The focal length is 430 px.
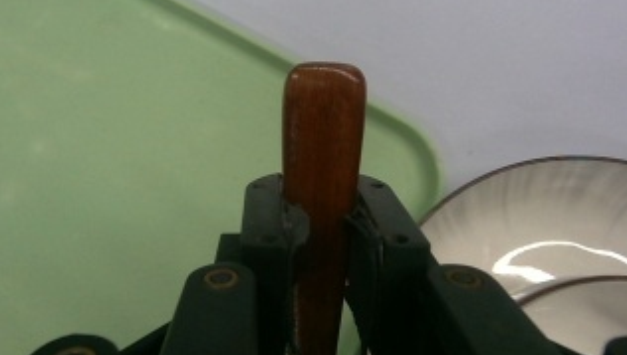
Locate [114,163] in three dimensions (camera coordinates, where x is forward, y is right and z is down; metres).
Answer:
(0.229, -0.110, -0.008)

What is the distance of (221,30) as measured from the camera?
0.770 ft

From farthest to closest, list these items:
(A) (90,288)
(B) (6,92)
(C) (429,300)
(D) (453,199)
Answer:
(B) (6,92) → (A) (90,288) → (D) (453,199) → (C) (429,300)

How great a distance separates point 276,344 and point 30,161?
8.75 inches

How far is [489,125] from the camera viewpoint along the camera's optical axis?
9.04 inches

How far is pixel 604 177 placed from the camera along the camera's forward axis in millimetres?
197

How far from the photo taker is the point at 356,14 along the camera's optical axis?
0.243 meters

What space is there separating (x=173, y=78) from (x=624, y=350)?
22.7cm

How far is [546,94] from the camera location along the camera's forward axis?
232 mm

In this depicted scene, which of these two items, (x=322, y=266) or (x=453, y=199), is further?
(x=453, y=199)

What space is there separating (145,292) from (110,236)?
3.6 centimetres

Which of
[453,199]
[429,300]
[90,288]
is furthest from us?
[90,288]

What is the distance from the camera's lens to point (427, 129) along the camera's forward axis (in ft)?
0.756

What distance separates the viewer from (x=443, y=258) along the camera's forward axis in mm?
207

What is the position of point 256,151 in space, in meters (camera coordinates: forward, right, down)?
(0.228, -0.030, -0.014)

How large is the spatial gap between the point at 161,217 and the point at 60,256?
0.060 m

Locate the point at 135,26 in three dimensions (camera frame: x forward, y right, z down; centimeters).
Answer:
(24.3, -10.3, -8.7)

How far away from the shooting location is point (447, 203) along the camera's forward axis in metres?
0.192

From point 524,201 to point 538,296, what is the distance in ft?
0.145

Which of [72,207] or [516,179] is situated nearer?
[516,179]

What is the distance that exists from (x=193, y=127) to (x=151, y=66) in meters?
0.045

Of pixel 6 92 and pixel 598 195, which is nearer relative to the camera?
pixel 598 195

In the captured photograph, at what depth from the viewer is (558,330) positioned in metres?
0.200
